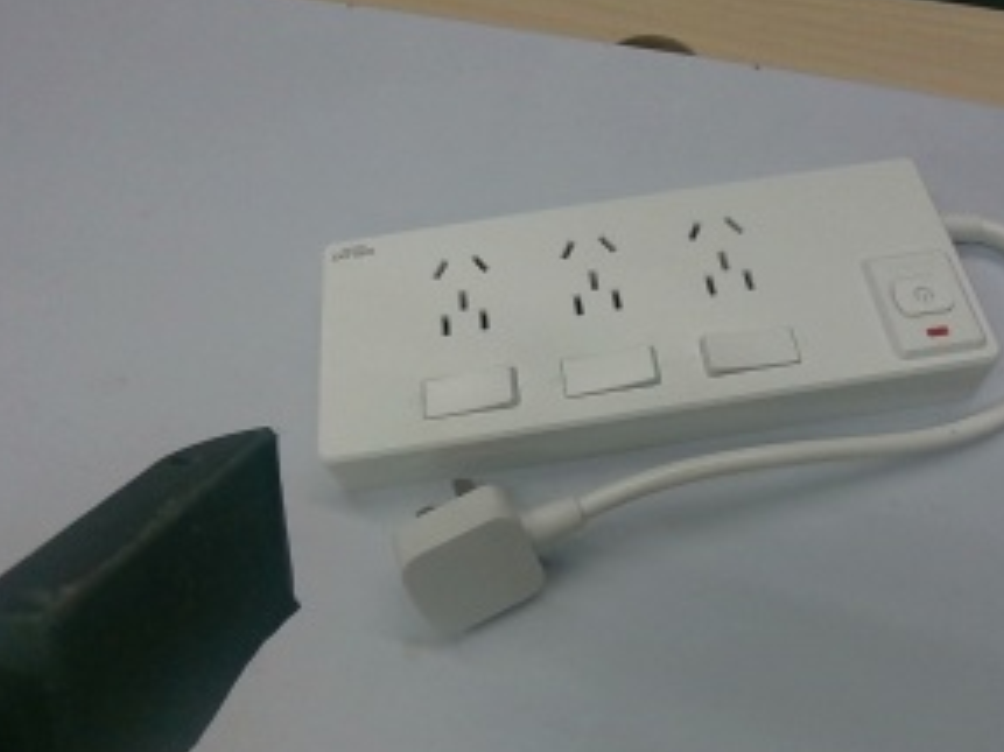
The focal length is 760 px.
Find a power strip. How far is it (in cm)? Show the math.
Pixel: (757, 306)
Edge pixels: (322, 370), (962, 273)
Apparent span = √((962 − 322)² + (370 − 273)²) = 647 px
Physical span ≈ 20.9 cm
Depth = focal length × physical span / apparent span = 760 × 20.9 / 647 = 24.6 cm
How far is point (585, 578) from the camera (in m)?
0.23
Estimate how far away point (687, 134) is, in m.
0.32
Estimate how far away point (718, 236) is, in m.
0.26
